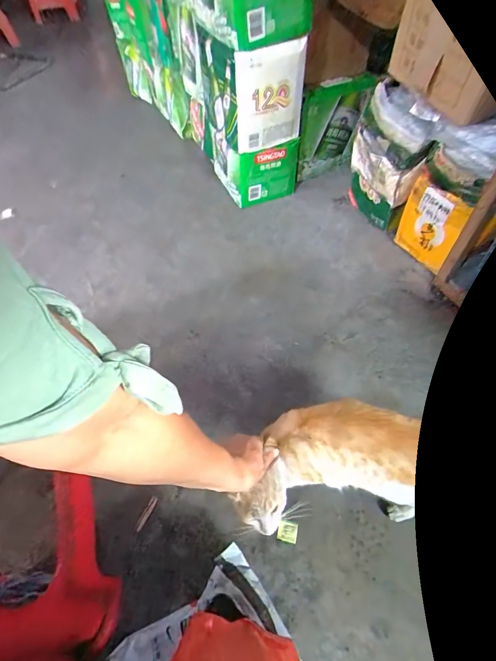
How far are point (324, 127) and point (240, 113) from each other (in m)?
0.36

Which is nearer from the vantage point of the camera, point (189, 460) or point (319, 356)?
point (189, 460)

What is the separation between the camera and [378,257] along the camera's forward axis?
1.01 m

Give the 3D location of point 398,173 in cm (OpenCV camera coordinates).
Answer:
(42.7, -44.6, 95.4)

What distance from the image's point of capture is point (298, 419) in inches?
20.97

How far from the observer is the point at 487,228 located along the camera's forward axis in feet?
2.64

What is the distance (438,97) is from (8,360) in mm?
1029

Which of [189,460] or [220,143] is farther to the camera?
[220,143]

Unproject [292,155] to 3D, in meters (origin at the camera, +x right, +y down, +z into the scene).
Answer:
(0.145, -0.573, 1.095)

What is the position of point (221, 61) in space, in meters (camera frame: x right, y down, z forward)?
(-0.069, -0.687, 0.857)

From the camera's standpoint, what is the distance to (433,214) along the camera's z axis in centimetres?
90.2

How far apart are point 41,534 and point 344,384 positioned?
2.301 ft

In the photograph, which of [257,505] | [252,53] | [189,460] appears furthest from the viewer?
[252,53]

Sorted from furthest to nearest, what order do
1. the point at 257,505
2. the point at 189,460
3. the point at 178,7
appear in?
the point at 178,7 → the point at 257,505 → the point at 189,460

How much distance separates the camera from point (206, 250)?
1.10 m

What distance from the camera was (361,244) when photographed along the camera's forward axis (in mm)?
1043

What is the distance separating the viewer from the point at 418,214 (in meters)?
0.94

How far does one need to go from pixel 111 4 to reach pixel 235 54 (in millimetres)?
1001

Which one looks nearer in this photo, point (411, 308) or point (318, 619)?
point (318, 619)

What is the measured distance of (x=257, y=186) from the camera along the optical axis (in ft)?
3.76

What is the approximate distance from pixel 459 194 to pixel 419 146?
0.17 m

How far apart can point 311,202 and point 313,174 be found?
0.543 ft

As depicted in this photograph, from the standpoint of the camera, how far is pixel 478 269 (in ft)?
2.80
